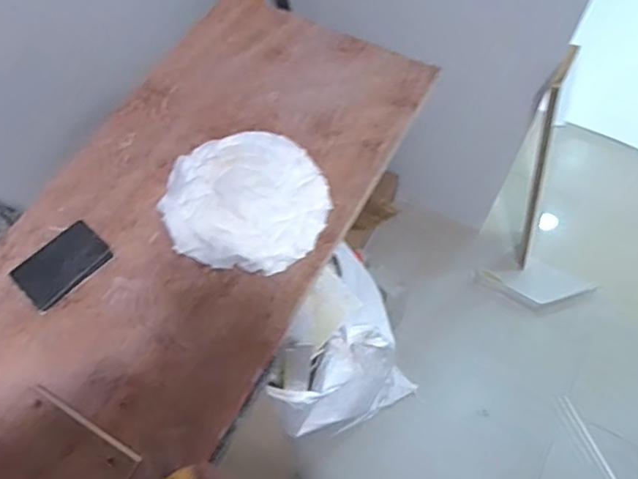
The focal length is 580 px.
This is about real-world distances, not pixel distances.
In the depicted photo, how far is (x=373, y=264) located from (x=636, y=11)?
1351mm

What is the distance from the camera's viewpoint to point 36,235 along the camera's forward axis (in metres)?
0.64

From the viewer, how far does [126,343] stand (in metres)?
0.58

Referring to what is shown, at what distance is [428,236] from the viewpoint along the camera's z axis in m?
1.61

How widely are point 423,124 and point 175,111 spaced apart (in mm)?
915

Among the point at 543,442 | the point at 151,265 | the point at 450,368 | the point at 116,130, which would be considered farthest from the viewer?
the point at 450,368

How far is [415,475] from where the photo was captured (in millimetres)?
1366

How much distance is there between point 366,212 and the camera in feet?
4.89

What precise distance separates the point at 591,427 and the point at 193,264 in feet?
3.99

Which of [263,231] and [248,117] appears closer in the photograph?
[263,231]

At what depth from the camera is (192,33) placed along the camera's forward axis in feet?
2.62

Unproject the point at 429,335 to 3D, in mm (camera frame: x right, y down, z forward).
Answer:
(286, 246, 1502)

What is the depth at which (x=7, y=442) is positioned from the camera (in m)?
0.50

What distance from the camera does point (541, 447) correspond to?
1338 millimetres

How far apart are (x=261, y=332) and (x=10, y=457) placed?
242mm

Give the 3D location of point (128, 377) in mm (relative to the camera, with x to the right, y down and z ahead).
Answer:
(-187, 135, 567)

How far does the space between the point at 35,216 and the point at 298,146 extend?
30.8cm

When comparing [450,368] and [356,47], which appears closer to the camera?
[356,47]

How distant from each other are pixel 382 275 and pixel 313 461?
0.47 m

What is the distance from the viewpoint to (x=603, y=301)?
1505 millimetres

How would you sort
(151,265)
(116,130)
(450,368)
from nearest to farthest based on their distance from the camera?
(151,265)
(116,130)
(450,368)

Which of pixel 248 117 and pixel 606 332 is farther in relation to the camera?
pixel 606 332

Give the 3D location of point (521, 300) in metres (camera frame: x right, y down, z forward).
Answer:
(0.536, 0.162, 1.545)
